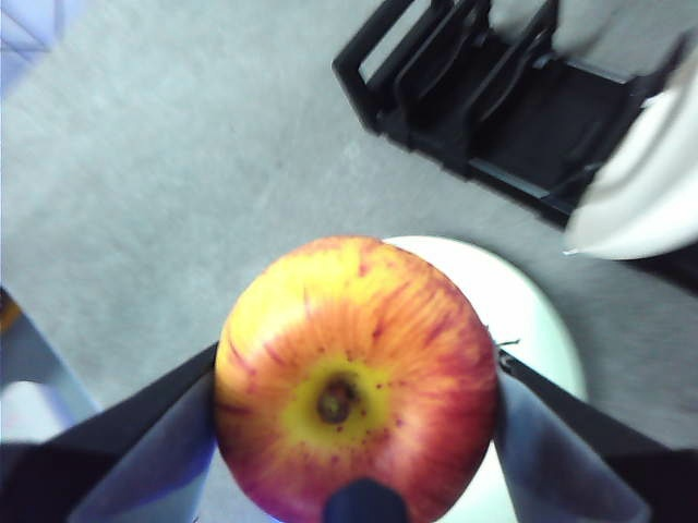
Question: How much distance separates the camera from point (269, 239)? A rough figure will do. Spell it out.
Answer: Four hundred six millimetres

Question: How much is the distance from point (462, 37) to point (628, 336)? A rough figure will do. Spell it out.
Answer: Two hundred forty-three millimetres

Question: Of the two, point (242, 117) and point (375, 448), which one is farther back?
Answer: Point (242, 117)

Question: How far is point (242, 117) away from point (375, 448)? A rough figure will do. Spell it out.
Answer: Four hundred fourteen millimetres

